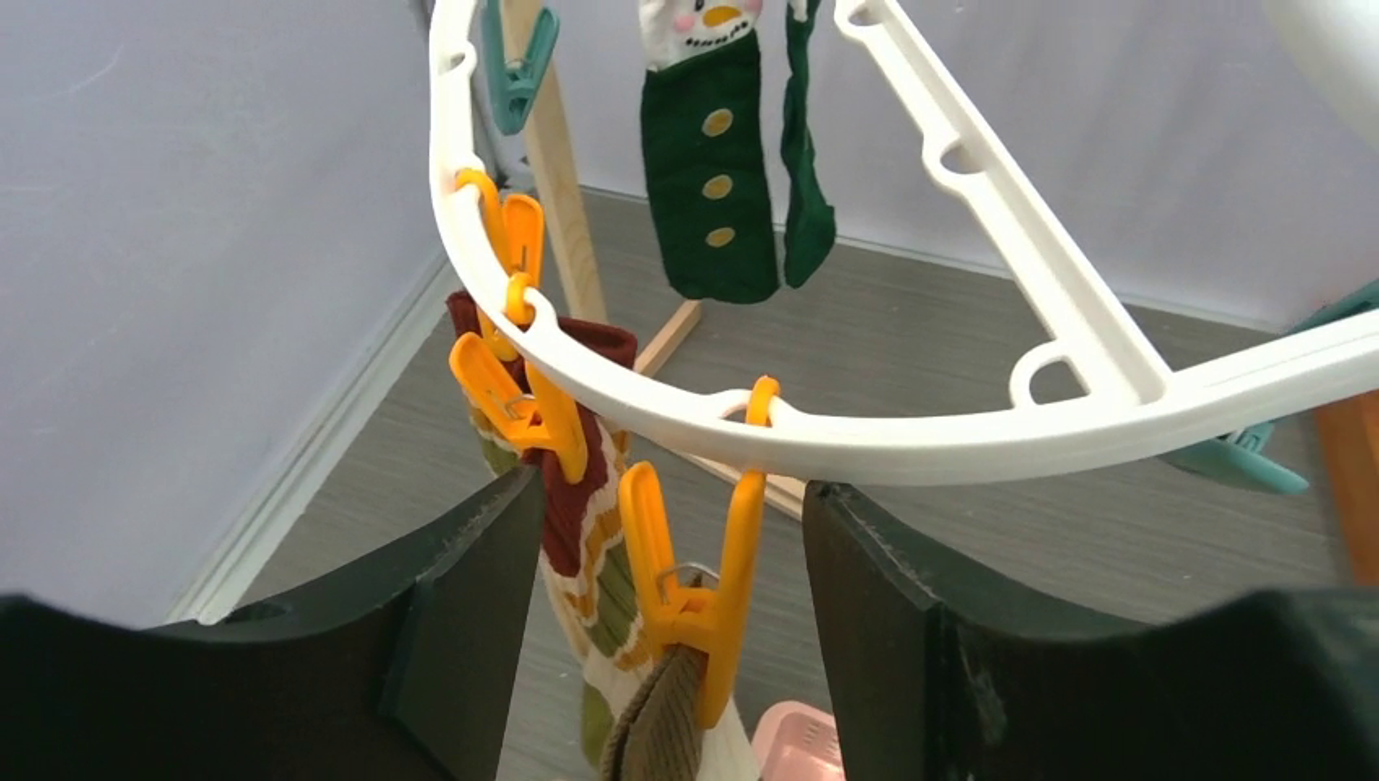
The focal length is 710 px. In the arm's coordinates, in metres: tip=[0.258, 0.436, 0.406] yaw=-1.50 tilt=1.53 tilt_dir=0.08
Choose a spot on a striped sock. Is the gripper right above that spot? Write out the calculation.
Striped sock: at (579, 562)
Going straight down, the gripper lands at: (666, 484)
Error right in the picture ≈ -0.030 m
Error up in the picture ≈ 0.008 m (measured parallel to the ground, though from here the point appears below the landing spot)
Picture right, in the arm's axes = (cos(yaw), sin(yaw)) = (cos(-1.50), sin(-1.50)) = (0.071, -0.997)
Picture up, in the arm's axes = (-sin(yaw), cos(yaw)) = (0.997, 0.071)
Move = error right * picture right + error up * picture up = -0.030 * (0.071, -0.997) + 0.008 * (0.997, 0.071) = (0.006, 0.030) m
Target = tip + move = (0.258, 0.436) + (0.006, 0.030) = (0.264, 0.466) m
Distance to move = sqrt(0.006^2 + 0.030^2) = 0.031 m
Lined up (within 0.02 m)? 0.031 >= 0.02, so no
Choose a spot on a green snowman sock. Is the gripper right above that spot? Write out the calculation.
Green snowman sock: at (706, 163)
Going straight down, the gripper lands at: (666, 484)
Error right in the picture ≈ 0.010 m
Error up in the picture ≈ 0.240 m
Picture right, in the arm's axes = (cos(yaw), sin(yaw)) = (cos(-1.50), sin(-1.50)) = (0.071, -0.997)
Picture up, in the arm's axes = (-sin(yaw), cos(yaw)) = (0.997, 0.071)
Move = error right * picture right + error up * picture up = 0.010 * (0.071, -0.997) + 0.240 * (0.997, 0.071) = (0.240, 0.007) m
Target = tip + move = (0.258, 0.436) + (0.240, 0.007) = (0.498, 0.443) m
Distance to move = sqrt(0.240^2 + 0.007^2) = 0.240 m
Lined up (within 0.02 m)? 0.240 >= 0.02, so no
